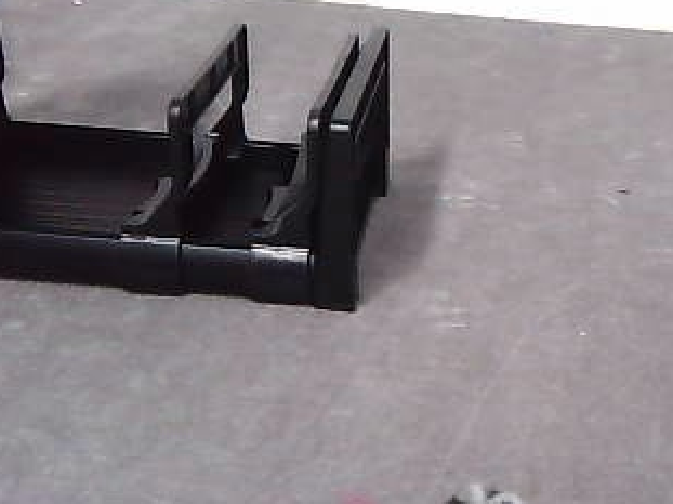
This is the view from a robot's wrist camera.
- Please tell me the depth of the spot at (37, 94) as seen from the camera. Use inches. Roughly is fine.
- It's roughly 23 in from the lens.
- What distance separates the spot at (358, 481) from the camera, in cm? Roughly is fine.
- It's roughly 30 cm from the lens.
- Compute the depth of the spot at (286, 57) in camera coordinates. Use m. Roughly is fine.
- Roughly 0.65 m from the viewpoint.
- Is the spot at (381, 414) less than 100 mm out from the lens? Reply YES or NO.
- NO
